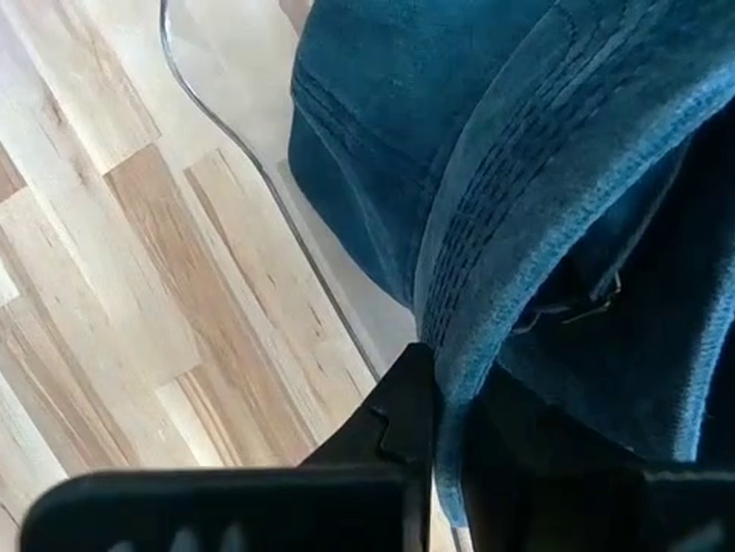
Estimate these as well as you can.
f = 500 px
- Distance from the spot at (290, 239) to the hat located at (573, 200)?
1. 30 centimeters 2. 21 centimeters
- 2
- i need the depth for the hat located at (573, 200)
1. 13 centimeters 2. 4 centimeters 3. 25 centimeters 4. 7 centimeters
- 4
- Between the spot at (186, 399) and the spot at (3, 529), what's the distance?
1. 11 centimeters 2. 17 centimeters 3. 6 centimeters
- 2
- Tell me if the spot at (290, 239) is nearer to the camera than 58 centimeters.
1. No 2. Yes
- 2
